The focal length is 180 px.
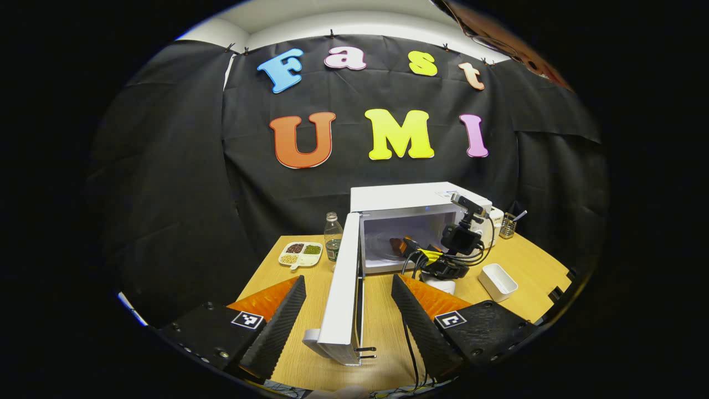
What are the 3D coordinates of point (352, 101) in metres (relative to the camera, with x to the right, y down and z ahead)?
(-0.005, -0.574, 0.747)

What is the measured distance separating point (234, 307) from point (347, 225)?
28.3cm

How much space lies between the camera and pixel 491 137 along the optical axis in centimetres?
78.4

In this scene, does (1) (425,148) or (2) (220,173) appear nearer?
(2) (220,173)

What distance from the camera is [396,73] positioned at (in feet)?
2.33

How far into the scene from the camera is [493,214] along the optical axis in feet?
1.64

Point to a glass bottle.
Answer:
[332,235]

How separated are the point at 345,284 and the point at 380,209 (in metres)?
0.26

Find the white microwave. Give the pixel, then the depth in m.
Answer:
(412,198), 0.484 m

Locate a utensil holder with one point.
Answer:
(508, 226)

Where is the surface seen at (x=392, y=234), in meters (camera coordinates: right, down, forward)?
(0.149, 0.134, 0.646)

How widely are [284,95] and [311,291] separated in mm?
959

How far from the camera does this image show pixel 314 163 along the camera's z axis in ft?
2.59

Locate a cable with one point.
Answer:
(412, 354)

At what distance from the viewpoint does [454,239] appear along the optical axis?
0.31 meters

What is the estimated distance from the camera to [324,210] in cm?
83.4

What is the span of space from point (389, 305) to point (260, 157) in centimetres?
83.6

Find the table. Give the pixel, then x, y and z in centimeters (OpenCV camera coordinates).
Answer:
(382, 332), at (6.4, 32.6, 28.7)

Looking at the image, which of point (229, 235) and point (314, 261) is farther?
point (229, 235)

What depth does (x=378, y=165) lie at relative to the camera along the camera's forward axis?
837 millimetres

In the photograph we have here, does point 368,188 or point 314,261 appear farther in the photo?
point 368,188

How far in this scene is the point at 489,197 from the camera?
88.5 centimetres

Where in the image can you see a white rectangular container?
[497,280]
